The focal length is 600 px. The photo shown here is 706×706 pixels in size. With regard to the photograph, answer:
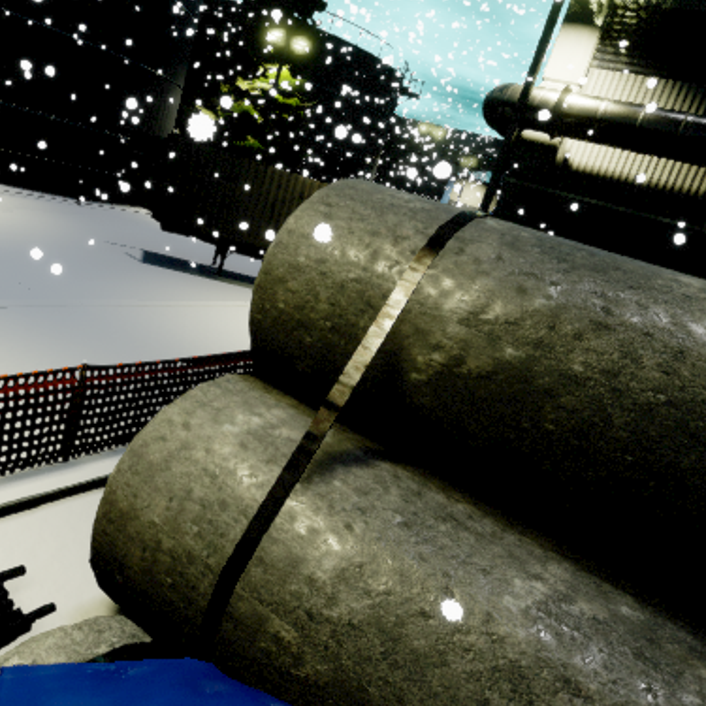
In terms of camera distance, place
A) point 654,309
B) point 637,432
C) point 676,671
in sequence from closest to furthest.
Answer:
point 676,671 < point 637,432 < point 654,309

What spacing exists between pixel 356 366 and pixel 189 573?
1.67 metres

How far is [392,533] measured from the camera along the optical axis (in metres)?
3.58

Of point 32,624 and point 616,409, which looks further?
point 32,624

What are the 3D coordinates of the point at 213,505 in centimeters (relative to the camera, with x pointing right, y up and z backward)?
(-89, -97, -381)

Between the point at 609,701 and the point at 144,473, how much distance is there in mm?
2967

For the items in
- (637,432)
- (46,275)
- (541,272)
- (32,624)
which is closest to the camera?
(637,432)

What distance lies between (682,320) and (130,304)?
10.7 m

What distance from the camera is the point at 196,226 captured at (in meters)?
17.7

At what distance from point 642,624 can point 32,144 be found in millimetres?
25719

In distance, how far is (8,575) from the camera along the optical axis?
4.50 meters

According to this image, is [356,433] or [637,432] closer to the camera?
[637,432]

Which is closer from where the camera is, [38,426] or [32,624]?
[32,624]

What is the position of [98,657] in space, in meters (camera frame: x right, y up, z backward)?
(-0.87, -1.04, -2.04)

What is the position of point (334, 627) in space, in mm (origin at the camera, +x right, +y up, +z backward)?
(-111, -1502, -3333)

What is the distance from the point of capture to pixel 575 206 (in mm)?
8601

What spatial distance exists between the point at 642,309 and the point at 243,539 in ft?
9.05

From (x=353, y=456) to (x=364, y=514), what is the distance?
1.71 feet

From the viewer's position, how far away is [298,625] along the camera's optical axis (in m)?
3.39

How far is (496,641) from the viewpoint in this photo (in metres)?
3.15

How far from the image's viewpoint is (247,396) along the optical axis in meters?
4.54

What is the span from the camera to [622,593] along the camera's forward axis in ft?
11.4

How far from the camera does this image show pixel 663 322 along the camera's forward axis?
359 centimetres
